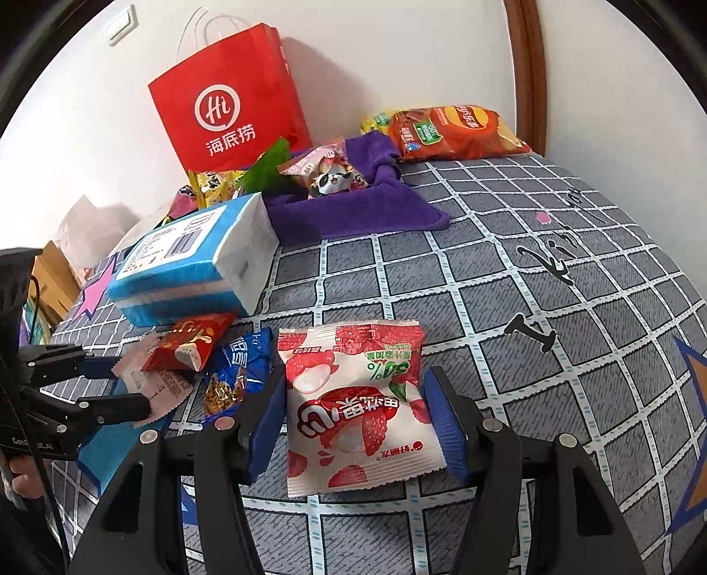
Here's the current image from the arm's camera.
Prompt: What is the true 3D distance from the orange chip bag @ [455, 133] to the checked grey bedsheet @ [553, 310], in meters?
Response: Best guess: 0.283 m.

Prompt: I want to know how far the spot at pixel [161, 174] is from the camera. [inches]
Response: 18.3 in, roughly.

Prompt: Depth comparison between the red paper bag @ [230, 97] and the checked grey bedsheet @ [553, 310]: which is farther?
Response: The red paper bag lies farther out.

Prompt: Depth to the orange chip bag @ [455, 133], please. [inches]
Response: Looks like 11.7 in.

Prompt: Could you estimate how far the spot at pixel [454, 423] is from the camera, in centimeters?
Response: Depth: 7.7 cm.

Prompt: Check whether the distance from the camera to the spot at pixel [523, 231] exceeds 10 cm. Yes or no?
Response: yes

